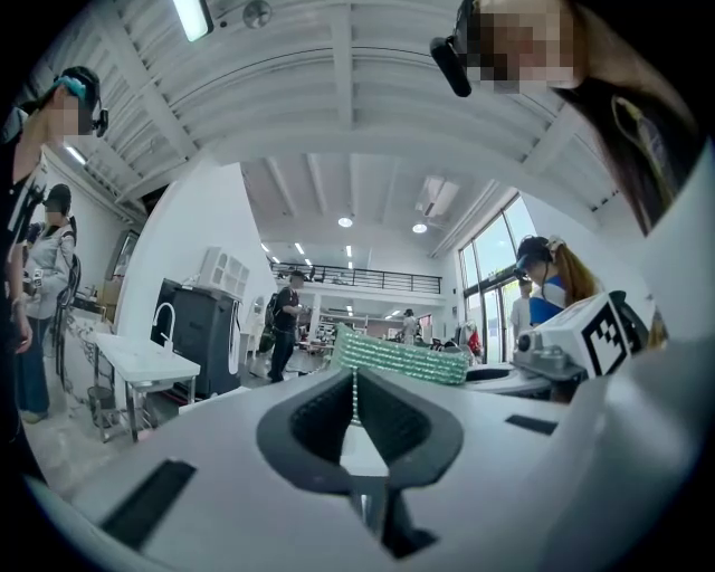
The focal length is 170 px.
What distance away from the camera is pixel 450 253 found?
592.3cm

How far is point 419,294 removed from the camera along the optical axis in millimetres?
6303

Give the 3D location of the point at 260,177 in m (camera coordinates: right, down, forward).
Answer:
(-3.277, -3.803, 4.894)

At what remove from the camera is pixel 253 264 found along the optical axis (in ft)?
11.291

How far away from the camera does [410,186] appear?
481.0 centimetres

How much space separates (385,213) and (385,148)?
17.624ft

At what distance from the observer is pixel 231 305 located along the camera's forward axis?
139.4 centimetres

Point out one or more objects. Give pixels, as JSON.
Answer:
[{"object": "scrubber", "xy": [402, 361]}]

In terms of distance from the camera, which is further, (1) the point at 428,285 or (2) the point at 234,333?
(1) the point at 428,285

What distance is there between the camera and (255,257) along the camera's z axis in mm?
3493

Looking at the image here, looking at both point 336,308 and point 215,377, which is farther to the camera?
point 336,308

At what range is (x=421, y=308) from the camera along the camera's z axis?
21.489ft

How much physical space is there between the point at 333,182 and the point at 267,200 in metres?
2.838

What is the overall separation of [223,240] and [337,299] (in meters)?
4.863

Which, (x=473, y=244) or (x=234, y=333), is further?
(x=473, y=244)

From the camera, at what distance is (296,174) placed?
5087 millimetres

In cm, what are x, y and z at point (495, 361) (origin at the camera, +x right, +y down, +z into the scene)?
(372.9, 203.2, 340.5)

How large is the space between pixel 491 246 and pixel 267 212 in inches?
334.93
